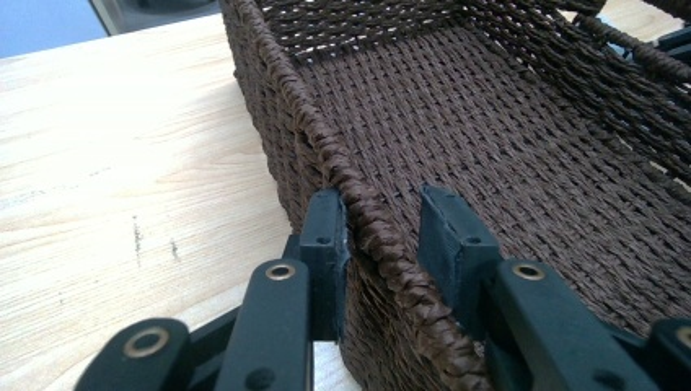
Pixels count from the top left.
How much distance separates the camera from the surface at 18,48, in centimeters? 114.6
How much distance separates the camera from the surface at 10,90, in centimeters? 32.1
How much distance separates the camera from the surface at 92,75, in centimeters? 33.6
